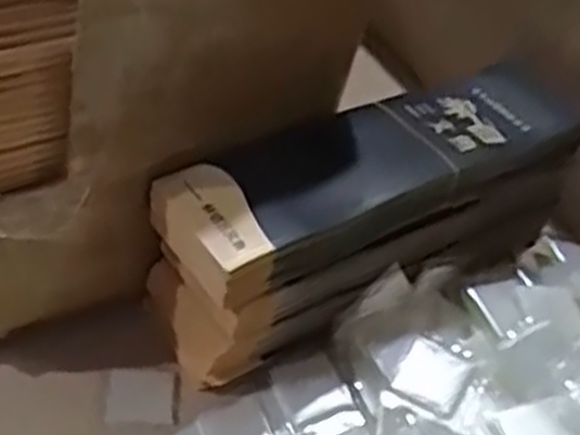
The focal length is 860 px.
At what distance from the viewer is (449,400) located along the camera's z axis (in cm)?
50.7

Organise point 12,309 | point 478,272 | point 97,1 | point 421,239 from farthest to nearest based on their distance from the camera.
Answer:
point 478,272 → point 421,239 → point 12,309 → point 97,1

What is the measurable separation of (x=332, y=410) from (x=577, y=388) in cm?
14.0

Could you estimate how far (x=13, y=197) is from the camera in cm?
42.7

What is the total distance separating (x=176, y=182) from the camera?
476 mm

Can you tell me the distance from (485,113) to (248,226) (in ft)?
0.627

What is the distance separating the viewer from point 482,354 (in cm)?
52.8

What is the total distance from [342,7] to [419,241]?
0.149 metres

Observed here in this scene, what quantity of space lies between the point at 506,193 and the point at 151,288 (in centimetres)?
23.2

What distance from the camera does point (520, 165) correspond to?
1.818ft

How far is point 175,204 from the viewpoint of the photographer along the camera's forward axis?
18.24 inches

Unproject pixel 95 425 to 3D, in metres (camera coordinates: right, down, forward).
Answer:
(-0.113, 0.121, 0.486)

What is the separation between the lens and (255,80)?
1.590ft

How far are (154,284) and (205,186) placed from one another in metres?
0.089

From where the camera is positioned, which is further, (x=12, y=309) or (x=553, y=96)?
(x=553, y=96)

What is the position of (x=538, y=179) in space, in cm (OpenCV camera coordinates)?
(15.8, -2.3, 57.7)

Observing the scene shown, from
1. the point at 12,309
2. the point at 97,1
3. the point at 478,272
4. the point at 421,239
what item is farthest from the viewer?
the point at 478,272

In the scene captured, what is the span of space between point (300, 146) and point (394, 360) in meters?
0.139

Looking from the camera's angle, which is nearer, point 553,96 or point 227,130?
point 227,130

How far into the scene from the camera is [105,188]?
0.462m

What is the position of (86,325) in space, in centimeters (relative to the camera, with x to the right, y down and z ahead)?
(-12.9, 6.8, 53.1)

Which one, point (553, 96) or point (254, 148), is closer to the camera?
point (254, 148)

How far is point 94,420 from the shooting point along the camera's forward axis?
488 mm
